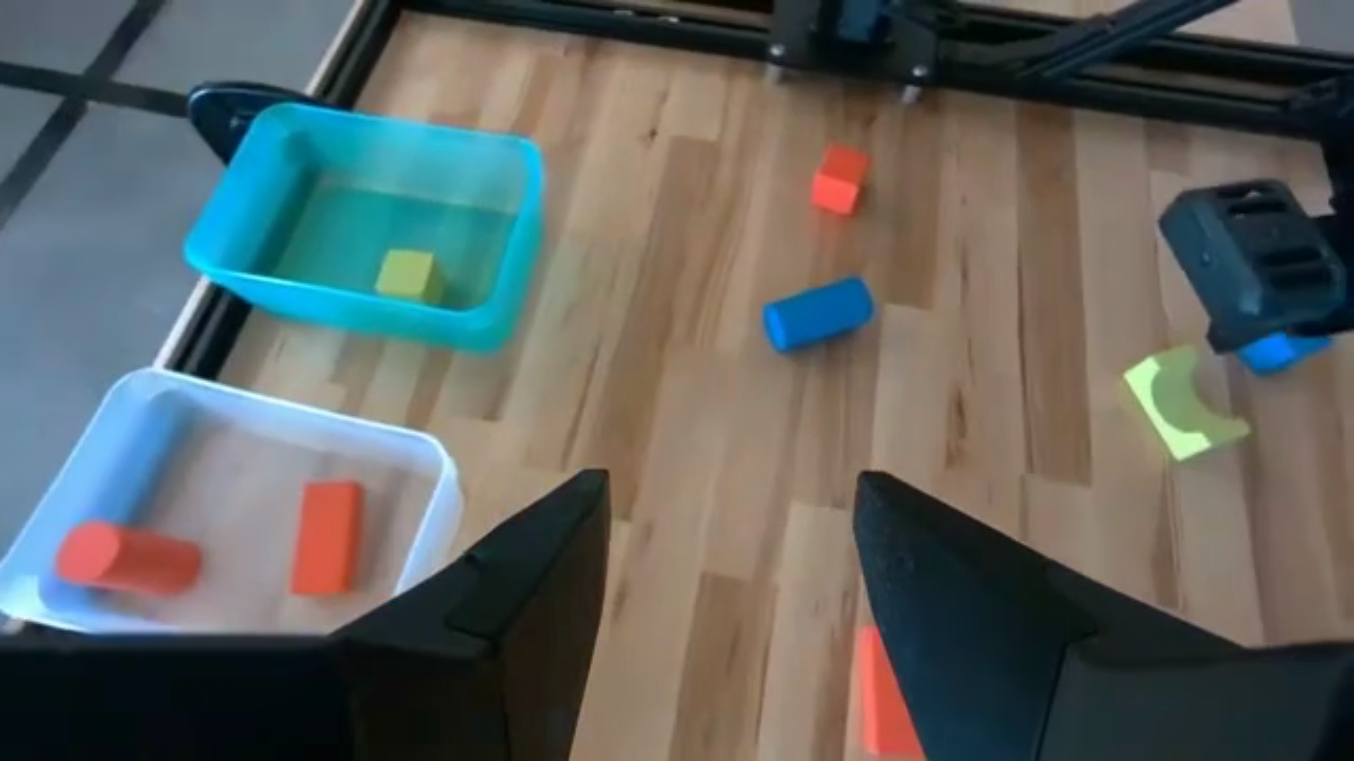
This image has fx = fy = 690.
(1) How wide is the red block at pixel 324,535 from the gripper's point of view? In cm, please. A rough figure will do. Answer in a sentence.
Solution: The width of the red block at pixel 324,535 is 3 cm.
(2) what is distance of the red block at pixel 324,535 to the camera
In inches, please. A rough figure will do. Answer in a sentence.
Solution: The depth of the red block at pixel 324,535 is 14 in.
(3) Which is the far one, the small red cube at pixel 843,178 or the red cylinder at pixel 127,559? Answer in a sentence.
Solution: Measured from the camera, the farther of the small red cube at pixel 843,178 and the red cylinder at pixel 127,559 is the small red cube.
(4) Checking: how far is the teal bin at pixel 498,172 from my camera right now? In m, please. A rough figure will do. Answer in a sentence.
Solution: Along the camera's viewing axis, the teal bin at pixel 498,172 is 0.44 m out.
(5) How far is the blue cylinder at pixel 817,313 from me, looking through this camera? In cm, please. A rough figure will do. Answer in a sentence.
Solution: The blue cylinder at pixel 817,313 has a depth from the camera of 42 cm.
